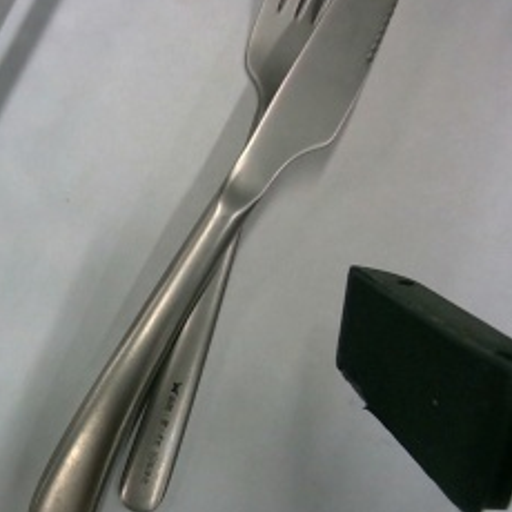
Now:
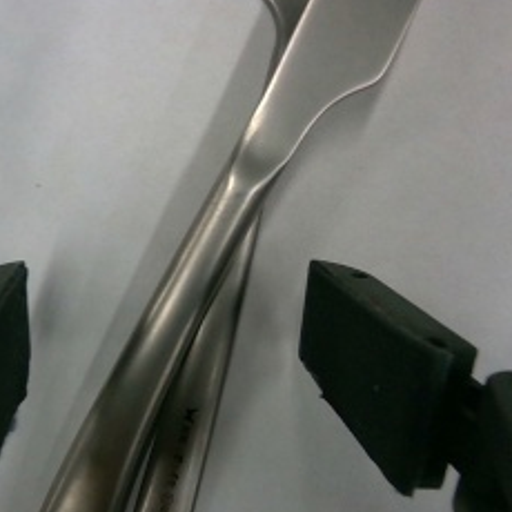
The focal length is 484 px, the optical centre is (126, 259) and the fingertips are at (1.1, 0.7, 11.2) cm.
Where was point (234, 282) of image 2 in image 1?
[215, 287]
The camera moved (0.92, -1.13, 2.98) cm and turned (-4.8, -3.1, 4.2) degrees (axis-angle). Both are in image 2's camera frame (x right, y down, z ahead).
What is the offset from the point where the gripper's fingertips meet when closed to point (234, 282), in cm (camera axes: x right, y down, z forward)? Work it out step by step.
Match in image 1: (215, 287)
Lens distortion: small
Corrected for the turn = (215, 287) rotated by (4.8, 3.1, -4.2) degrees = (243, 239)
Shift in y = 239 − 282 = -43 px
Pixels from centre = 239 − 259 = -20 px
Depth = (focal length × move down − pixels from centre × move ahead) / shift = (484 × (-1.13) − (-20) × 2.98) / (-43) = (-546.92 − (-59.6)) / (-43) = -487.32 / (-43) = 11.3 cm
Right of the camera = (x − centre x) × depth / focal length = (234 − 126) × 11.3 / 484 = 2.5 cm
Down from the camera = (y − centre y) × depth / focal length = (282 − 259) × 11.3 / 484 = 0.5 cm
Offset = (right, down, depth) − fingertips = (2.5, 0.5, 11.3) − (1.1, 0.7, 11.2) = (1.4, -0.2, 0.1) cm
Between the fingers? yes
